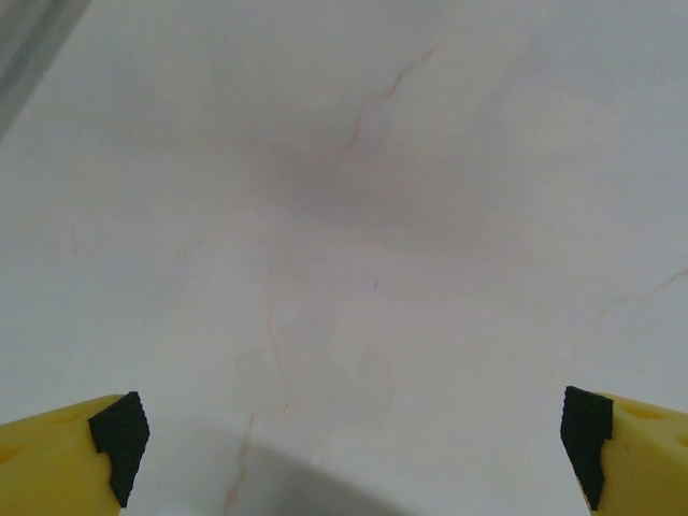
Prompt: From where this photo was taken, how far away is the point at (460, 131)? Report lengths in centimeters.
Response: Roughly 26.2 cm from the viewpoint.

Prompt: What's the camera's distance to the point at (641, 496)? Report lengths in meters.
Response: I'd estimate 0.070 m.

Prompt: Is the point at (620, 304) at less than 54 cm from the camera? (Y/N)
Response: Y

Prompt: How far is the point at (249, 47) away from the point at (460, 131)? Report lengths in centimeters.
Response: approx 14.1 cm

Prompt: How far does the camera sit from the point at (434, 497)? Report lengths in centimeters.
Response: It's roughly 22.5 cm from the lens.

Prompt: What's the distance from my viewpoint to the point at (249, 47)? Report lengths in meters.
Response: Close to 0.261 m.

